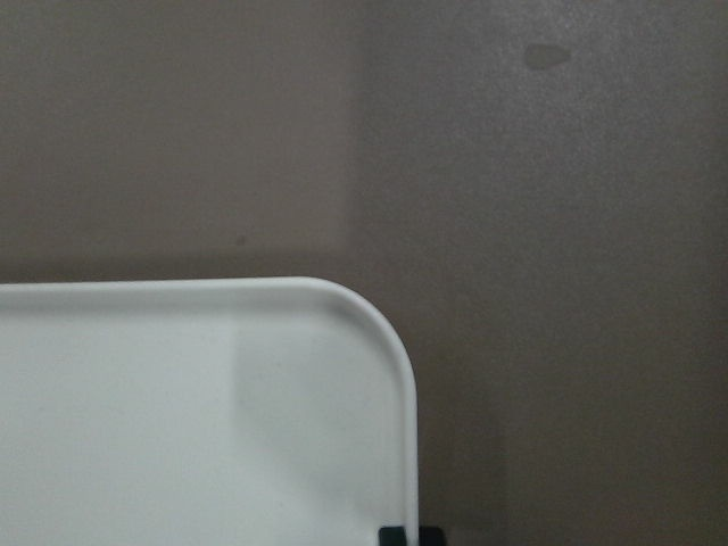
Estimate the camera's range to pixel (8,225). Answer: Close to 20.1 centimeters.
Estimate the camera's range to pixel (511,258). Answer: Close to 16.0 centimeters.
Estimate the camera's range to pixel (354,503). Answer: Close to 16.1 centimeters.
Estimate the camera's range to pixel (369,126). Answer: Close to 17.2 centimeters.
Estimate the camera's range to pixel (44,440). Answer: Close to 17.9 centimeters.
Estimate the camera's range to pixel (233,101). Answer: Close to 18.3 centimeters.
